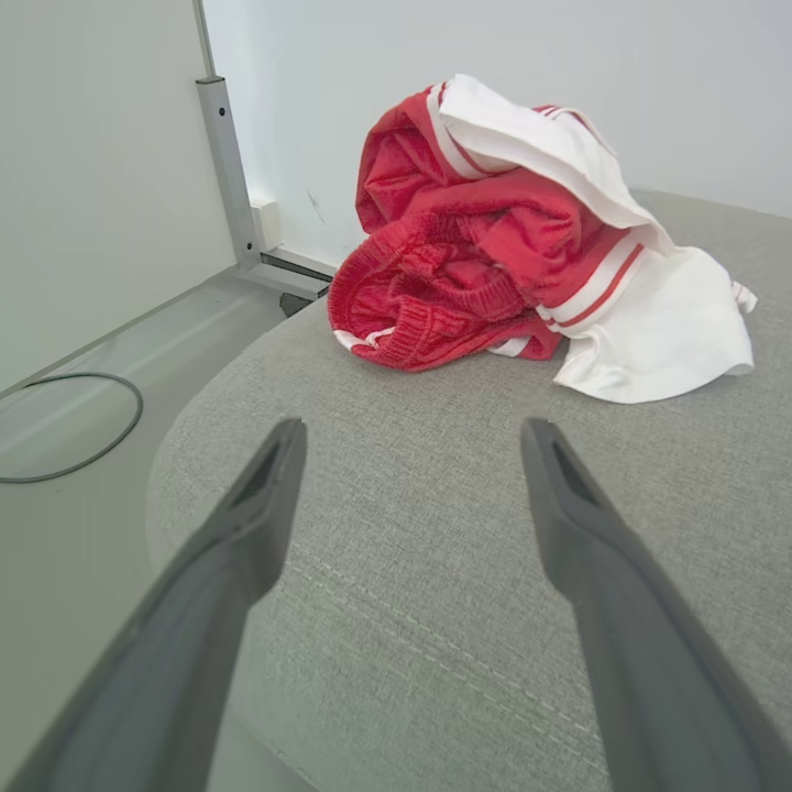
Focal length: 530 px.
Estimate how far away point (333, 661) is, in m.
0.21
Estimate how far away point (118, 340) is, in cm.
89.4
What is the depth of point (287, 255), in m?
1.03
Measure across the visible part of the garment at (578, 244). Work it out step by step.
Real span ≈ 21.7 cm
Endpoints: (357, 211), (719, 265)
Span in pixels = √((719 - 357)² + (265 - 211)²) = 366 px
